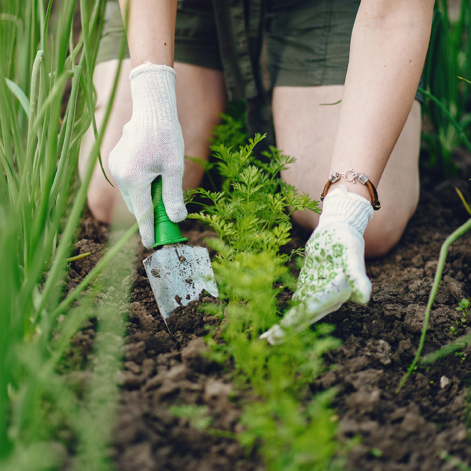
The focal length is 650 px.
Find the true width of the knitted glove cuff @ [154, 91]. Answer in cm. 5.1
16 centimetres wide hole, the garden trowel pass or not yes
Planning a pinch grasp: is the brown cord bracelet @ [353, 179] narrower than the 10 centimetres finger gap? yes
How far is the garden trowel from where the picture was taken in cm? 71.6
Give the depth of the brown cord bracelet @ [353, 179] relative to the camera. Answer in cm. 70.5
